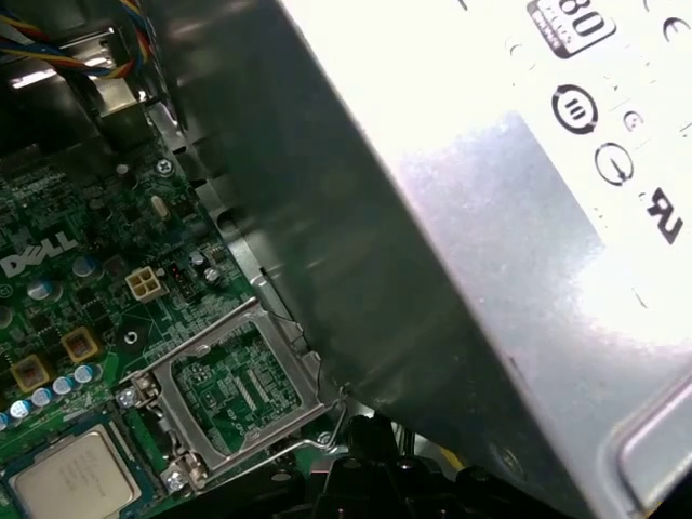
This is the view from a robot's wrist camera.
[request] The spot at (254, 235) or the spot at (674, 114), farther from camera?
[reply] the spot at (254, 235)
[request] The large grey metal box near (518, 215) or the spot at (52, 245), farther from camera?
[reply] the spot at (52, 245)
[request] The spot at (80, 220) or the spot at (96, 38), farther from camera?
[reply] the spot at (80, 220)
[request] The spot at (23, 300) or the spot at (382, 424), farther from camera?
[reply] the spot at (23, 300)
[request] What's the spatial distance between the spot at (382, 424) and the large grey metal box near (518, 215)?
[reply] I get 10.2 centimeters.
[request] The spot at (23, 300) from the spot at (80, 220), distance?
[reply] Around 3.6 centimeters.
